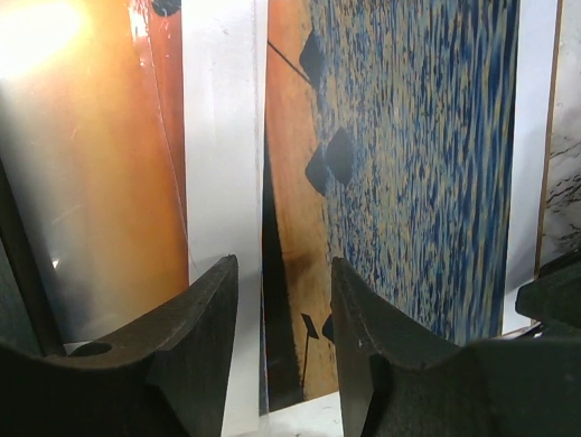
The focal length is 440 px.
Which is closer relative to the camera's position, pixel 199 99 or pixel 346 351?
pixel 346 351

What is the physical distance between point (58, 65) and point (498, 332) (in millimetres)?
204

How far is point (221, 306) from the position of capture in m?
0.117

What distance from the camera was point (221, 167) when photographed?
0.463ft

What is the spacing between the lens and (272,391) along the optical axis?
0.177 meters

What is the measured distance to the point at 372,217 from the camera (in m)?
0.163

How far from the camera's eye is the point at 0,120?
120 mm

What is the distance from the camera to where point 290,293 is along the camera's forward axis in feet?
0.537

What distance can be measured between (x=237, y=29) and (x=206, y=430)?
108mm

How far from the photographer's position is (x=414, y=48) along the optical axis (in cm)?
14.6

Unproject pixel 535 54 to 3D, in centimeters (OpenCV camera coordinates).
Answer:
(9.2, -6.2, 16.0)

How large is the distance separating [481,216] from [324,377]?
9.2 centimetres

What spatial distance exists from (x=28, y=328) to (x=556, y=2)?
8.20 inches

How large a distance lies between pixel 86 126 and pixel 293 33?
67 millimetres

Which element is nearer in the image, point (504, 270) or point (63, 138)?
point (63, 138)

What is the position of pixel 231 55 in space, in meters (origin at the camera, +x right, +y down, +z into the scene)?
(-0.018, -0.049, 0.131)

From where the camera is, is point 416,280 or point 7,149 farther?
point 416,280

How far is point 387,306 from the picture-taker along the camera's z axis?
0.100m

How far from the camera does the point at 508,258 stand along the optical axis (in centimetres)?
18.9

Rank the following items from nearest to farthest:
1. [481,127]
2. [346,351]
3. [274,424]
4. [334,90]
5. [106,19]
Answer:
[346,351]
[106,19]
[334,90]
[481,127]
[274,424]

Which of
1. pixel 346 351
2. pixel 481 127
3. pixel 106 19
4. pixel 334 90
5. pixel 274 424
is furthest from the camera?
pixel 274 424

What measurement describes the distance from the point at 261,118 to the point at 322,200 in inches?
1.42

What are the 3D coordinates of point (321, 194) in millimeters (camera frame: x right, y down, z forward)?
(11, -8, 154)
